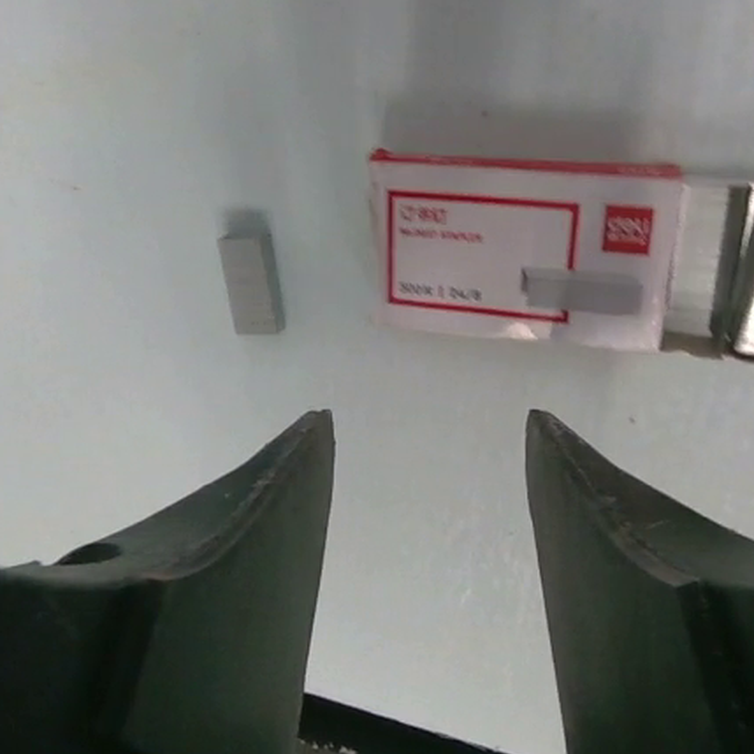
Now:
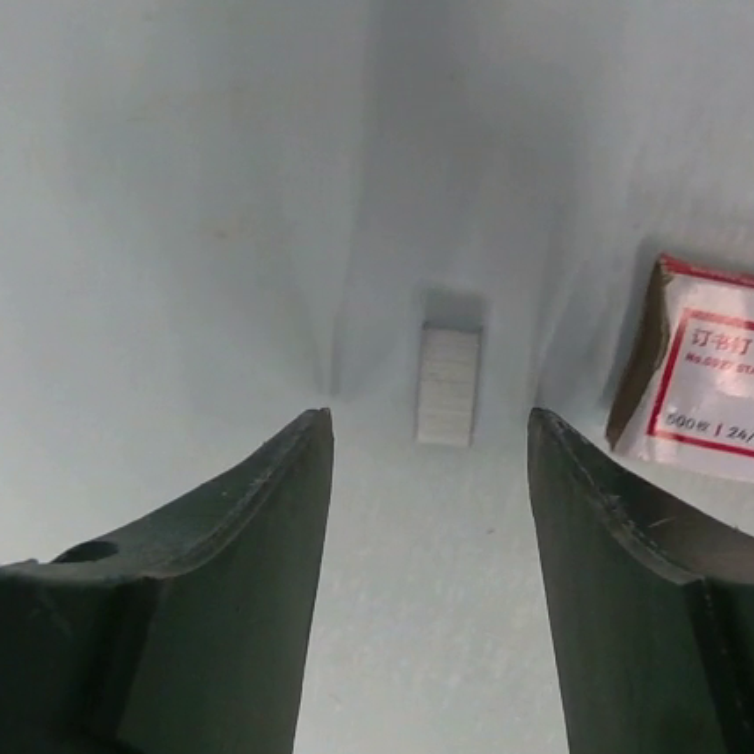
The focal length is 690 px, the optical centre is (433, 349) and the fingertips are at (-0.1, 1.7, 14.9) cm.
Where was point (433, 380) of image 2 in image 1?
[236, 283]
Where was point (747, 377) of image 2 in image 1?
[451, 242]
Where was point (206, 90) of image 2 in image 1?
[40, 77]
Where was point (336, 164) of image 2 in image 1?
[137, 120]
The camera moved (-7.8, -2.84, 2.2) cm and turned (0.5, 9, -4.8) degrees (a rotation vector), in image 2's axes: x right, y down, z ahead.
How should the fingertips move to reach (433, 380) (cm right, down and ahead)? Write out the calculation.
Same point in image 1: (236, 283)
Lens distortion: small
Corrected for the turn = (236, 283) rotated by (-0.5, -9, 4.8) degrees = (119, 263)
Disparity in x = 119 - 433 = -314 px
Pixels from centre = 119 - 433 = -314 px
Depth = (focal length · move right - pixels from centre · move ahead) / disparity = (690 · (-7.8) - (-314) · 2.2) / (-314) = (-5382 - (-690.8)) / (-314) = -4691.2 / (-314) = 14.9 cm
Right of the camera = (x - centre x) · depth / focal length = (433 - 433) · 14.9 / 690 = 0.0 cm
Down from the camera = (y - centre y) · depth / focal length = (380 - 349) · 14.9 / 690 = 0.7 cm
Offset = (right, down, depth) - fingertips = (0.0, 0.7, 14.9) - (-0.1, 1.7, 14.9) = (0.1, -1.0, 0.0) cm
Would the fingertips close on that exact spot? maybe
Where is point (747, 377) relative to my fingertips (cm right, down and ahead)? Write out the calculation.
Same point in image 1: (451, 242)
Lens distortion: small
Corrected for the turn = (451, 242) rotated by (-0.5, -9, 4.8) degrees = (351, 245)
Disparity in x = 351 - 747 = -396 px
Pixels from centre = 351 - 433 = -82 px
Depth = (focal length · move right - pixels from centre · move ahead) / disparity = (690 · (-7.8) - (-82) · 2.2) / (-396) = (-5382 - (-180.4)) / (-396) = -5201.6 / (-396) = 13.1 cm
Right of the camera = (x - centre x) · depth / focal length = (747 - 433) · 13.1 / 690 = 6.0 cm
Down from the camera = (y - centre y) · depth / focal length = (377 - 349) · 13.1 / 690 = 0.5 cm
Offset = (right, down, depth) - fingertips = (6.0, 0.5, 13.1) - (-0.1, 1.7, 14.9) = (6.1, -1.2, -1.8) cm
Would the fingertips close on that exact spot? no
